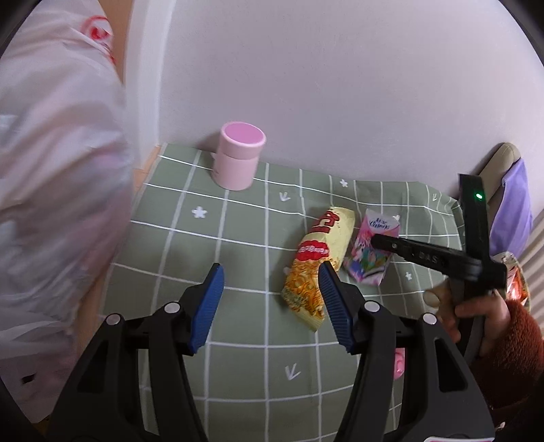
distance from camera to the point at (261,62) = 17.8 cm
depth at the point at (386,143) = 26.2 cm
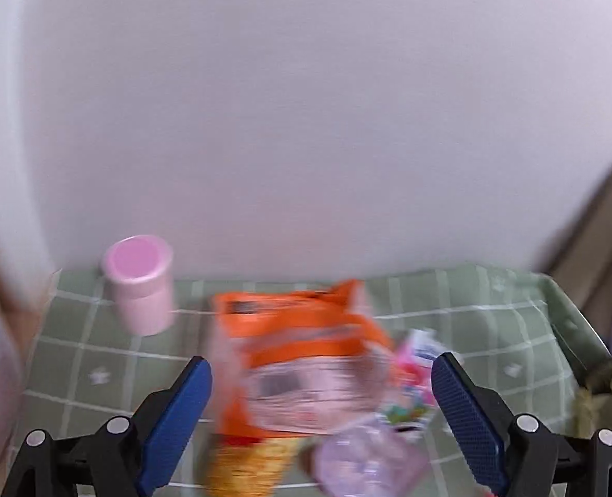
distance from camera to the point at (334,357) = 21.3 cm
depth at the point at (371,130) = 21.6 cm
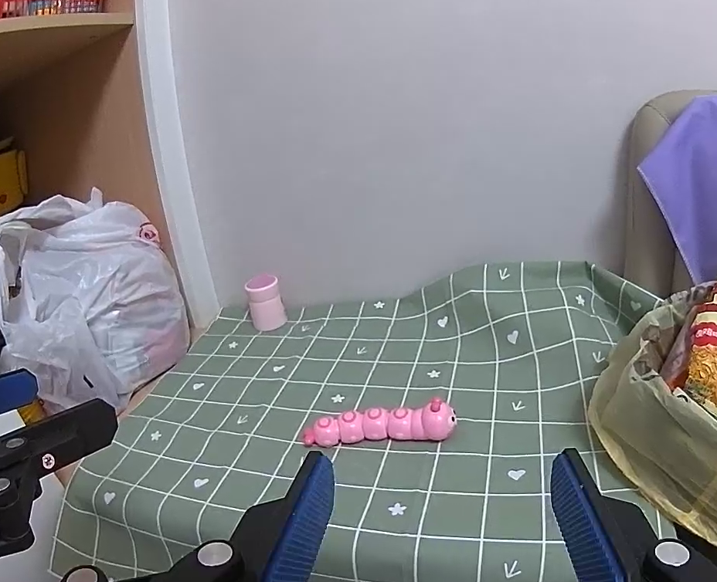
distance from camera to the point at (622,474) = 32.5 cm
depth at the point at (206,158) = 65.7 cm
